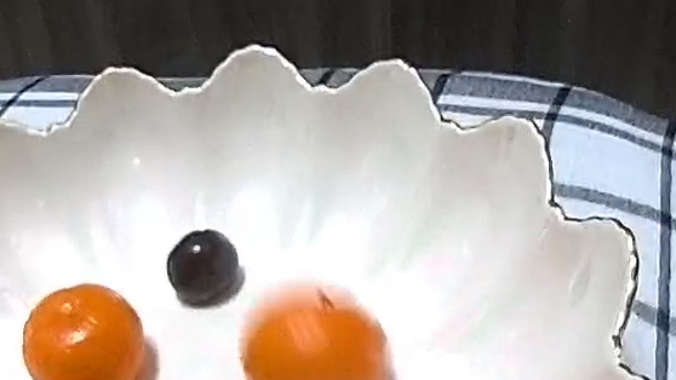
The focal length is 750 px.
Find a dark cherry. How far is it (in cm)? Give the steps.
Pixel: (202, 269)
Opposite edges: (186, 234), (219, 300)
Size in the image = sqrt((219 - 186)^2 + (300 - 234)^2) = 74 px
True size: about 2.8 cm
Distance from the camera = focal length * true size / size in the image = 750 * 2.8 / 74 = 28.4 cm
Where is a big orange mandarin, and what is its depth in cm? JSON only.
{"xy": [81, 334], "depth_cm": 23.7}
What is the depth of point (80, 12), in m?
0.810
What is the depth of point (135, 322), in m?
0.251
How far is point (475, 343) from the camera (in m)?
0.244
